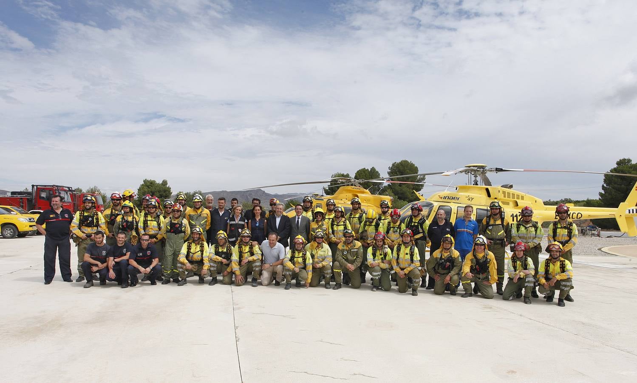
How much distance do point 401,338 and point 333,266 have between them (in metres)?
3.55

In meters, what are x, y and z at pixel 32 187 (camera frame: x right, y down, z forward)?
(-15.84, -0.25, 23.28)

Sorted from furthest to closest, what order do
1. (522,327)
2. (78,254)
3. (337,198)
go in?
(337,198) → (78,254) → (522,327)

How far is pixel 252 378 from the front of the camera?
3650mm

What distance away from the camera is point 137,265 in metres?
7.80

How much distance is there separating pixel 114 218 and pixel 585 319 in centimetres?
840

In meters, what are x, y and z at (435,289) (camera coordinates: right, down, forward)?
(2.18, 1.82, 7.82)

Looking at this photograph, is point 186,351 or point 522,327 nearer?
point 186,351

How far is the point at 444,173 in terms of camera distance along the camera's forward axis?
42.5 feet

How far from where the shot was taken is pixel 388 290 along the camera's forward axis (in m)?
8.09

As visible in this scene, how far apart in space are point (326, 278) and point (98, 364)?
4.86 meters

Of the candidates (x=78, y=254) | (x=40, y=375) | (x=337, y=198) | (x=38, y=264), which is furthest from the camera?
(x=337, y=198)

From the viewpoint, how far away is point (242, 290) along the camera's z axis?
7.58 metres

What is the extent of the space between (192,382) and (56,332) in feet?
7.74

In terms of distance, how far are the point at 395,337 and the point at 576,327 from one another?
2588 millimetres

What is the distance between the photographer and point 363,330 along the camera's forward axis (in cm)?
522

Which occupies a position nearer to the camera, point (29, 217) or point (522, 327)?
point (522, 327)

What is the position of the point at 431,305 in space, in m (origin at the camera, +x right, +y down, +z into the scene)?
(1.83, 1.84, 6.77)

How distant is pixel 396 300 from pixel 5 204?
24796 millimetres

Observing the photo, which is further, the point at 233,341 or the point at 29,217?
the point at 29,217

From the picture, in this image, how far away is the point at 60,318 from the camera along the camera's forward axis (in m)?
5.46

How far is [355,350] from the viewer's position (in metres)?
4.45

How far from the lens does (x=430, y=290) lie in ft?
27.1
